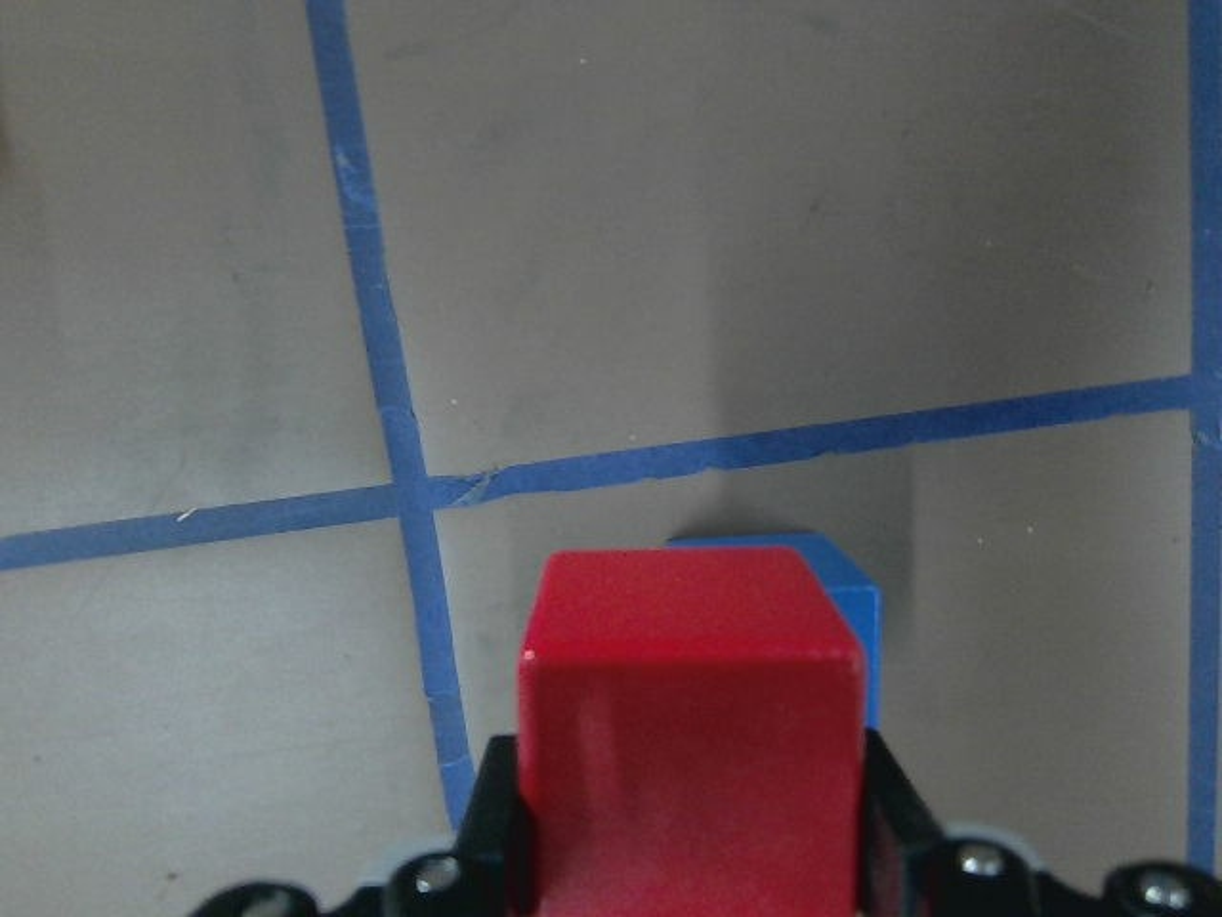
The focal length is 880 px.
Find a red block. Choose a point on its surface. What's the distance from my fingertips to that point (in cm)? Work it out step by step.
Where the fingertips would meet: pixel (682, 784), depth: about 16.0 cm
Red block: pixel (694, 679), depth: about 12.6 cm
Ahead = object depth - fingertip depth = 12.6 - 16.0 = -3.4 cm
Right of the fingertips: about -0.1 cm
Down from the fingertips: about -2.8 cm
Distance = sqrt(ahead^2 + right^2 + down^2) = sqrt((-3.4)^2 + (-0.1)^2 + (-2.8)^2) = 4.4 cm
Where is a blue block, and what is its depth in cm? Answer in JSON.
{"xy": [860, 600], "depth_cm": 21.8}
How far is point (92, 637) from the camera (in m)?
0.260
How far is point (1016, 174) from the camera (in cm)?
24.9
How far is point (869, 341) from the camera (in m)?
0.256
